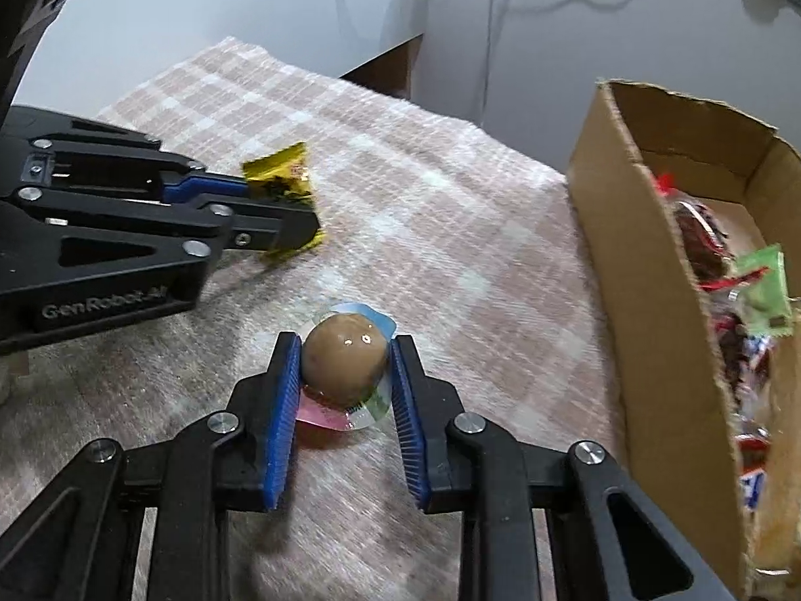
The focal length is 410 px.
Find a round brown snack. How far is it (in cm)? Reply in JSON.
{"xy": [346, 351], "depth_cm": 11.2}
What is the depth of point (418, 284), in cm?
16.1
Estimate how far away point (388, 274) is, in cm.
16.4
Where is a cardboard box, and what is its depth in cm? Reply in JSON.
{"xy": [641, 132], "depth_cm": 16.4}
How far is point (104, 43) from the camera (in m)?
0.264
